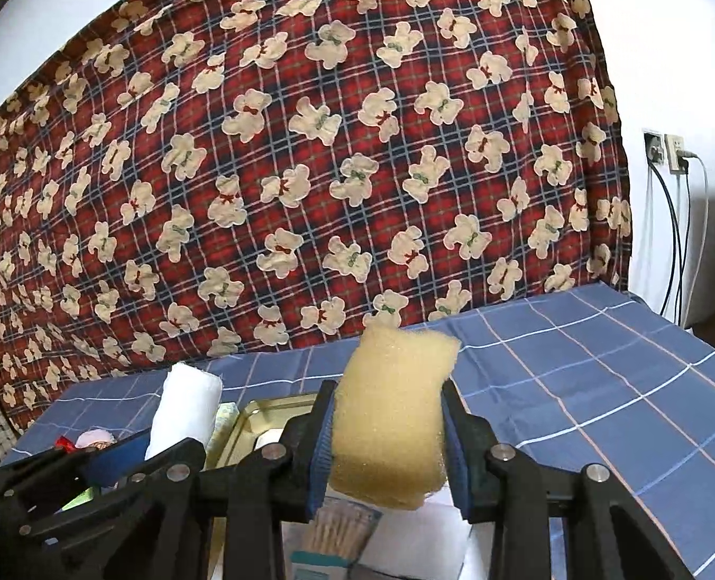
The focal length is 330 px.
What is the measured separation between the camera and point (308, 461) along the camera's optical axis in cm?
7.3

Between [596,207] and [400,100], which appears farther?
[596,207]

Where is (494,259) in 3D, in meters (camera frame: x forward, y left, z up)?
(0.478, -0.215, 0.050)

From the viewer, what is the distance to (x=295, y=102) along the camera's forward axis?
38.9cm

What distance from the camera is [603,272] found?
18.40 inches

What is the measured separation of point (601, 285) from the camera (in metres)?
0.468

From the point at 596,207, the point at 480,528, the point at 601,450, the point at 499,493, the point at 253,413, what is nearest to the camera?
the point at 499,493

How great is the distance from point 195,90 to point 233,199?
0.188 meters

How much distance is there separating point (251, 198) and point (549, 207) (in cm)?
46.2

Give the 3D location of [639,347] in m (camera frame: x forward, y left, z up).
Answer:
(0.284, -0.346, -0.067)

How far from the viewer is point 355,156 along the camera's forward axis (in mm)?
421

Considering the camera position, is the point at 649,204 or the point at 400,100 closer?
the point at 400,100

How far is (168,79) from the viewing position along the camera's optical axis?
1.214ft

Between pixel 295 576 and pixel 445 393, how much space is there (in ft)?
0.427

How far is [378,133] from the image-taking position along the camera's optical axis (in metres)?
0.416

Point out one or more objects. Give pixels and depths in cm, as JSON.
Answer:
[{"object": "yellow sponge", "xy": [395, 412], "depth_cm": 10.0}, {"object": "bear-print blanket", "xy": [302, 153], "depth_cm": 41.7}]

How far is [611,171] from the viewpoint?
0.399m

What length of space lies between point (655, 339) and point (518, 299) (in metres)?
0.247
